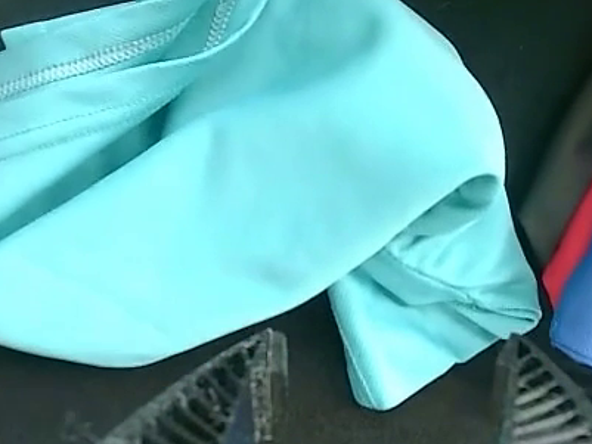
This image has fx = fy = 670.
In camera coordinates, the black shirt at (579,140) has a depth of 28 cm.
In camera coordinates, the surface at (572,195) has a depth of 28 cm.
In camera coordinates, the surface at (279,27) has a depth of 25 cm.
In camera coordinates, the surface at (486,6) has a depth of 30 cm.
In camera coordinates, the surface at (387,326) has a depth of 27 cm.
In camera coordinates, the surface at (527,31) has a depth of 30 cm.
